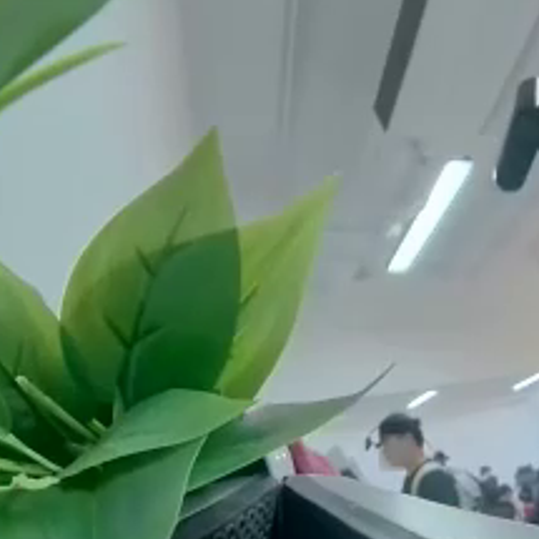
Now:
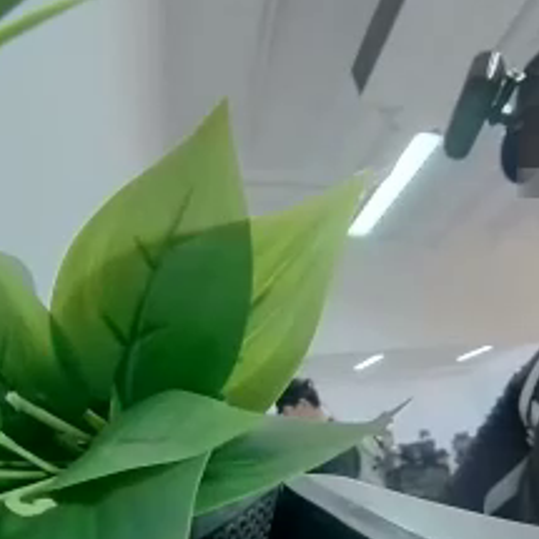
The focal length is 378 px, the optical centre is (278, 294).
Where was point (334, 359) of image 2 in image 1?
[392, 399]
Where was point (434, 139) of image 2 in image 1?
[466, 167]
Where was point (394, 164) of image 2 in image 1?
[428, 195]
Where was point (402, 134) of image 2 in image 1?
[432, 164]
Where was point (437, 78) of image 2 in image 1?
[459, 105]
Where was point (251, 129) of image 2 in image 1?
[282, 175]
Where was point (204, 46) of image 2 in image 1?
[229, 99]
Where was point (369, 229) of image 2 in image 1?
[410, 262]
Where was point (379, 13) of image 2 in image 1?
[396, 48]
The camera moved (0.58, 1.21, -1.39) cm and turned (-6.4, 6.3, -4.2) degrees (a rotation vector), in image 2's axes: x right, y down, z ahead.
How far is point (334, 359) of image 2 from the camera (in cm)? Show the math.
Same point in image 1: (392, 399)
Lens distortion: small
Without the rotation = (392, 399) rotated by (6.4, -6.3, 4.2) degrees = (340, 359)
Disparity in x = 340 - 334 = 6 px, too small to triangulate
Depth ≈ 434.0 cm
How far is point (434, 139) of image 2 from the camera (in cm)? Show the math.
Same point in image 1: (466, 167)
Lens distortion: too large to triangulate
Depth ≈ 210.5 cm
